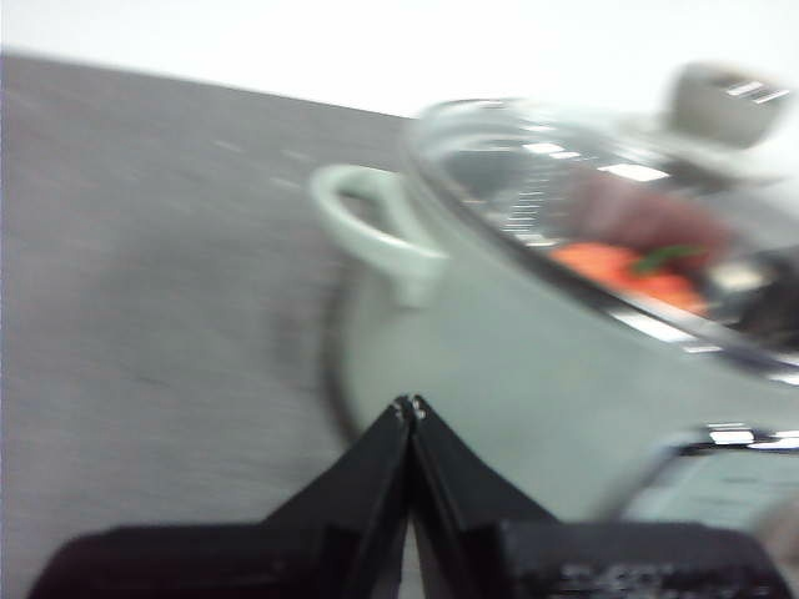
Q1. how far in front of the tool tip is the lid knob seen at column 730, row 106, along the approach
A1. Approximately 114 millimetres.

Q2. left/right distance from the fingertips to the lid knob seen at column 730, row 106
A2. Right: 123 millimetres.

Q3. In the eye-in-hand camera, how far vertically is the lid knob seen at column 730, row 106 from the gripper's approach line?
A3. Up: 65 millimetres.

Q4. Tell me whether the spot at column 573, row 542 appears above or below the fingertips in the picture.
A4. Below.

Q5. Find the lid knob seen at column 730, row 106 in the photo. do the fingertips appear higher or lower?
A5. Lower.

